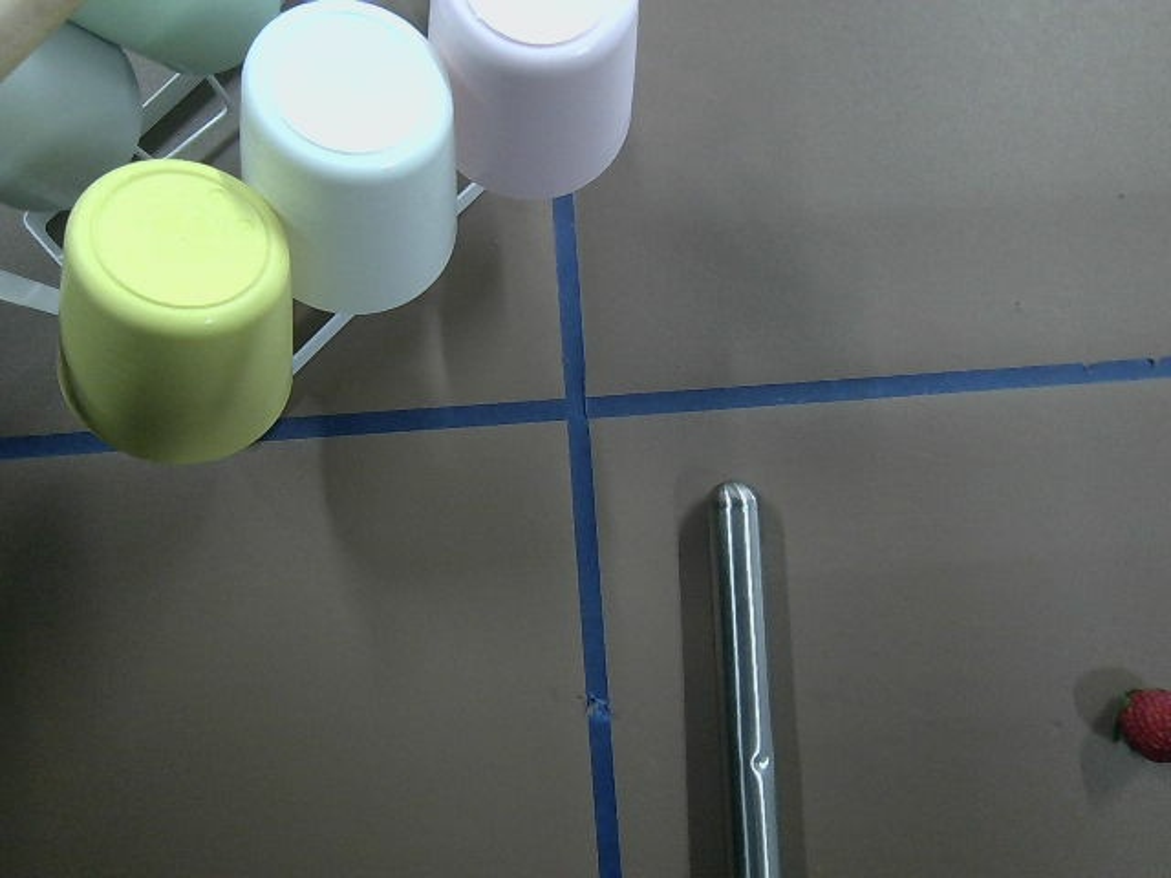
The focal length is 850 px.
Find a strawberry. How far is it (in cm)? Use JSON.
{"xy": [1144, 717], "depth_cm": 36.8}
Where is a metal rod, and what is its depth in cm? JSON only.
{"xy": [734, 503], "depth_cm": 36.8}
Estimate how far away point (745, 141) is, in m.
0.39
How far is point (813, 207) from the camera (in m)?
0.39
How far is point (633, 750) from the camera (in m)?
0.38
